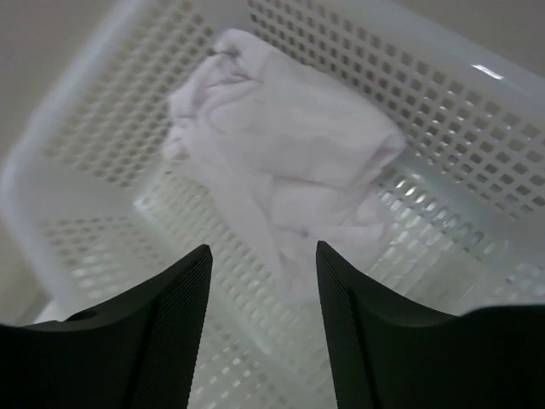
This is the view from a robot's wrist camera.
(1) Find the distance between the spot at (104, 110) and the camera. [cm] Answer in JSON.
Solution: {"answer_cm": 26.0}
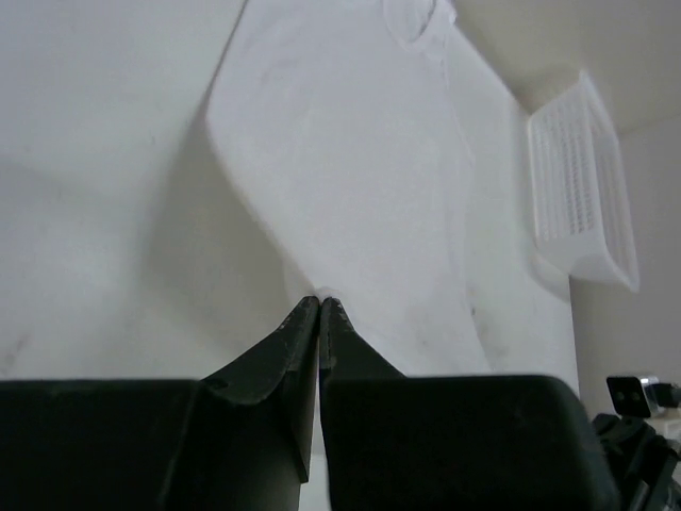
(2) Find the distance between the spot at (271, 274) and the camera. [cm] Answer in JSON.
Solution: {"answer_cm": 30.5}
